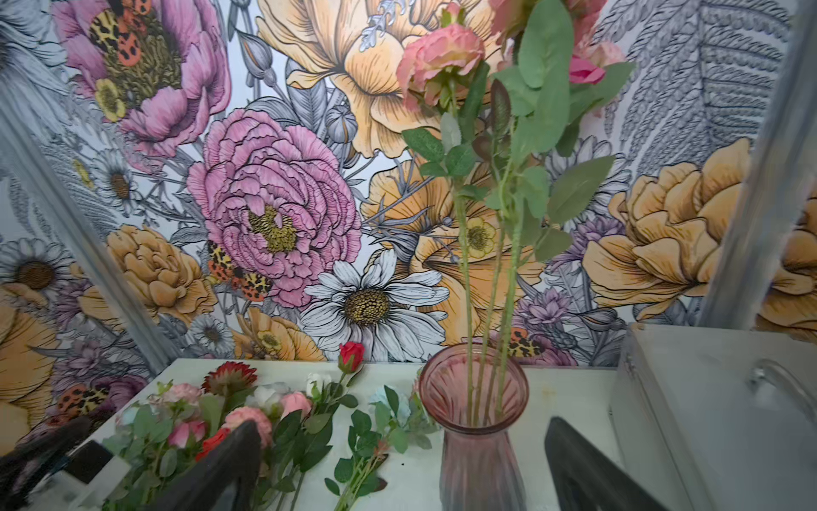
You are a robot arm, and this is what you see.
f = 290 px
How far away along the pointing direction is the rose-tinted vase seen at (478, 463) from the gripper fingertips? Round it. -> 10 cm
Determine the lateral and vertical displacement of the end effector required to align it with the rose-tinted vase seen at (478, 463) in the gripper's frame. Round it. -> 7 cm right, 19 cm down
